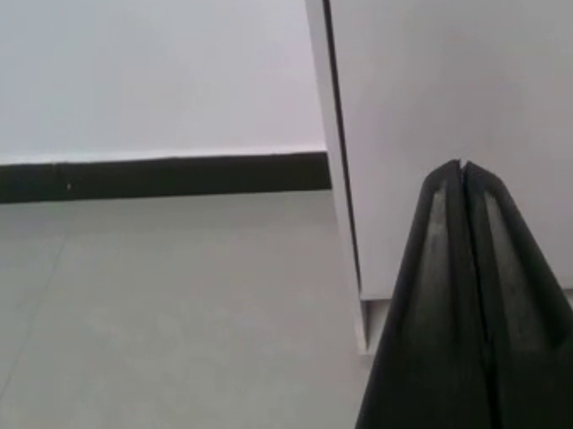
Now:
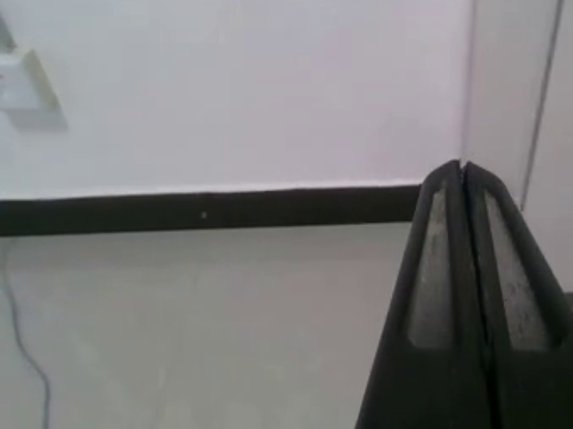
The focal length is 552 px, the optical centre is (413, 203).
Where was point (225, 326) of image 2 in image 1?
[75, 313]
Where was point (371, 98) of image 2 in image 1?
[221, 58]
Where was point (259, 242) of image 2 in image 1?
[126, 215]
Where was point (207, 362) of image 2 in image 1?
[49, 354]
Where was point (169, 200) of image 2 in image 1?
[17, 171]
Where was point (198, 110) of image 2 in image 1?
[21, 73]
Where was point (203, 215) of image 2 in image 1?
[60, 187]
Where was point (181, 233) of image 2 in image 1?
[41, 206]
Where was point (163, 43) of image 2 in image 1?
out of view
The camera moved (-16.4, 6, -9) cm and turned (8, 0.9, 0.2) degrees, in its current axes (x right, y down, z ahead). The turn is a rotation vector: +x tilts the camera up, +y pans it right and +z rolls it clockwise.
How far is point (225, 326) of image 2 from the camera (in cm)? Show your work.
Same point in image 1: (75, 313)
Lens distortion: small
With the camera's turn undone = (75, 313) rotated by (-8, -0.9, -0.2) degrees = (50, 399)
Disparity in x = 50 - 225 = -175 px
Pixels from centre = 50 - 413 = -363 px
Depth = (focal length * move right - pixels from centre * move ahead) / disparity = (552 * (-16.4) - (-363) * (-9)) / (-175) = (-9052.8 - 3267) / (-175) = -12319.8 / (-175) = 70.4 cm
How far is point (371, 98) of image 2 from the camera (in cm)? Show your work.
Same point in image 1: (221, 58)
Lens distortion: small
With the camera's turn undone = (221, 58) rotated by (-8, -0.9, -0.2) degrees = (216, 138)
Disparity in x = 216 - 371 = -155 px
Pixels from centre = 216 - 413 = -197 px
Depth = (focal length * move right - pixels from centre * move ahead) / disparity = (552 * (-16.4) - (-197) * (-9)) / (-155) = (-9052.8 - 1773) / (-155) = -10825.8 / (-155) = 69.8 cm
